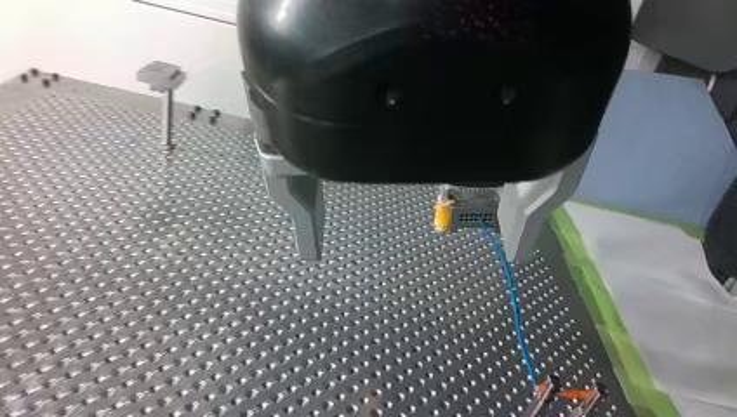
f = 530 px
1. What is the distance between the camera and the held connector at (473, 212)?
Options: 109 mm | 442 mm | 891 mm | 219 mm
442 mm
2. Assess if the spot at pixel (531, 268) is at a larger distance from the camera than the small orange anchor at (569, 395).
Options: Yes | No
Yes
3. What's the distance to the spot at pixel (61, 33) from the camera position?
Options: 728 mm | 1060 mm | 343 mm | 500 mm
1060 mm
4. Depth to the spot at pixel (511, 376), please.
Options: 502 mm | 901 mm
502 mm
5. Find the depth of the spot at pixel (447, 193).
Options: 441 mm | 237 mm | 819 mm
441 mm
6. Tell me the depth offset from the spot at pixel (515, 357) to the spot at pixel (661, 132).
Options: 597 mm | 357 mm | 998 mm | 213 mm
597 mm
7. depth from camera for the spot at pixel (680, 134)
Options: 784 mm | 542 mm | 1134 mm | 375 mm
1134 mm
